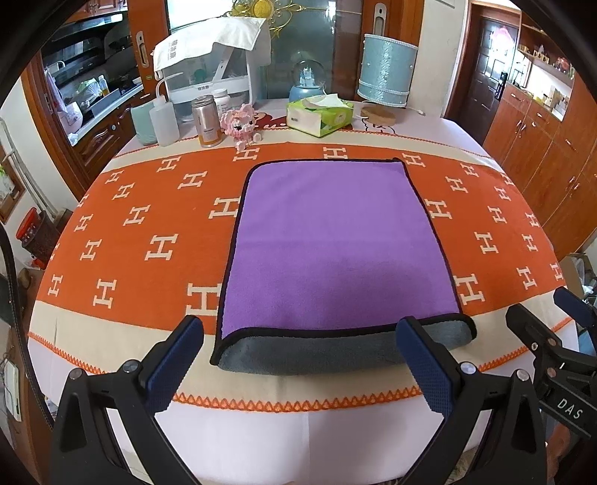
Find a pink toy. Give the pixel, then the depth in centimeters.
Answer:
(243, 124), 39.1 centimeters

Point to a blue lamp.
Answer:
(386,71)

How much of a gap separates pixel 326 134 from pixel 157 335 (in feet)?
1.61

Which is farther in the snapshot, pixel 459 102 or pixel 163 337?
pixel 459 102

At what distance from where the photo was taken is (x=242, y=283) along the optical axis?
257 mm

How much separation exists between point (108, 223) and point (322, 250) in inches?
15.43

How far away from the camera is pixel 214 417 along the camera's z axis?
176 mm

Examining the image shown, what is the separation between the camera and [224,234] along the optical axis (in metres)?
0.30

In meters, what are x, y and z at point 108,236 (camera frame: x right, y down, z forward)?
(-0.334, -0.029, 0.304)

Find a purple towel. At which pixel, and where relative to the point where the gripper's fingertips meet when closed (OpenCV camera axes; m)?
(335, 243), offset (0.050, -0.047, 0.159)

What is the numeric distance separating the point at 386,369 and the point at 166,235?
0.34 meters

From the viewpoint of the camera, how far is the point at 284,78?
0.60 meters

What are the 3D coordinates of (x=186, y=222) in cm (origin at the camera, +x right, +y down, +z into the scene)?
(-16.7, -4.5, 31.5)

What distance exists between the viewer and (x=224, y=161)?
15.87 inches

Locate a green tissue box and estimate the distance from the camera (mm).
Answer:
(320, 115), 404 mm

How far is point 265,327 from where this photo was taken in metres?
0.23

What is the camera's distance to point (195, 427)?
167 mm

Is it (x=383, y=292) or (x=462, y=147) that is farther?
(x=462, y=147)

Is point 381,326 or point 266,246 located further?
point 266,246

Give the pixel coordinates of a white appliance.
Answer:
(212, 60)

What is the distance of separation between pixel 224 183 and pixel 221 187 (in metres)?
0.01

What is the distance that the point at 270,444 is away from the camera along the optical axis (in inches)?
6.42
